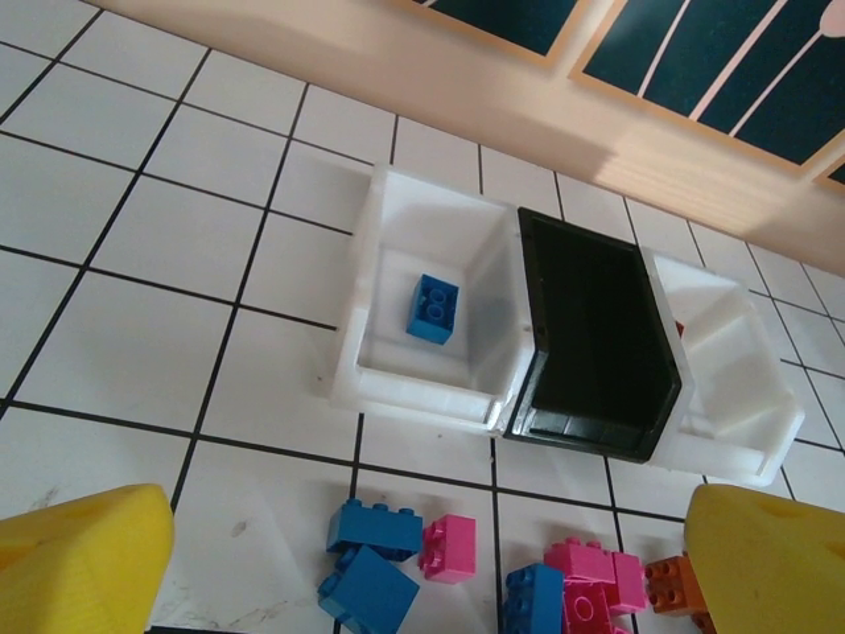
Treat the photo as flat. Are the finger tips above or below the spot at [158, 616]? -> Above.
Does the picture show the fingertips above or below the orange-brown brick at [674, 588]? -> Above.
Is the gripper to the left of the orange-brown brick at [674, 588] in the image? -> Yes.
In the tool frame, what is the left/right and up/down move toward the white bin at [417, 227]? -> Left 0.5 cm; down 5.0 cm.
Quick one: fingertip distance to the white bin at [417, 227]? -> 35.0 cm.
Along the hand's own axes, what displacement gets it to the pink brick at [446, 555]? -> Right 1.3 cm; down 17.7 cm; forward 13.5 cm.
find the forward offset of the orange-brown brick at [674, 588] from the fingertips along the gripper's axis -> 15.9 cm.
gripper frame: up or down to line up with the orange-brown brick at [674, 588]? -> Down.
